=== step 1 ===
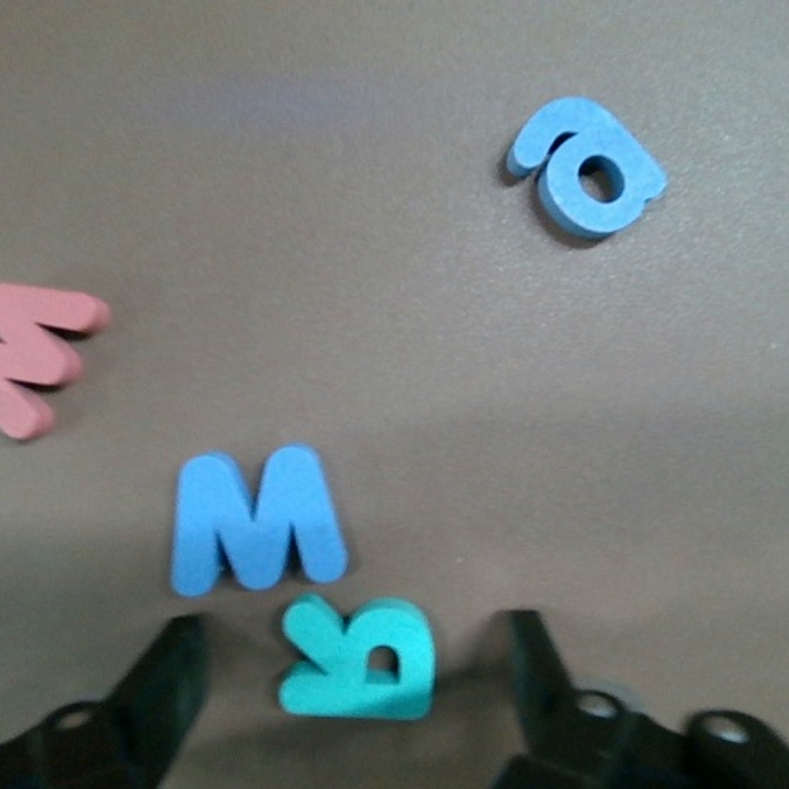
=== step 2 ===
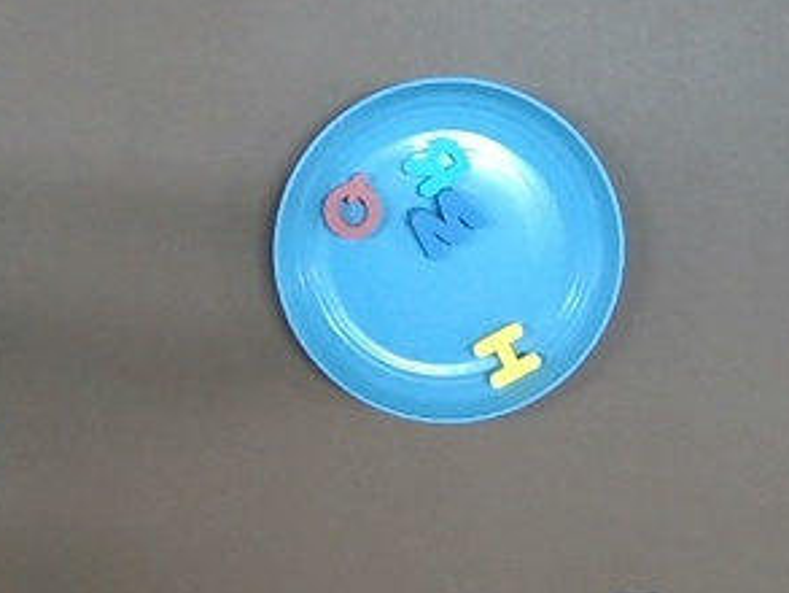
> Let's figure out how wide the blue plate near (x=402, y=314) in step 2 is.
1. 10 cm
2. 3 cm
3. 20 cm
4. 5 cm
3
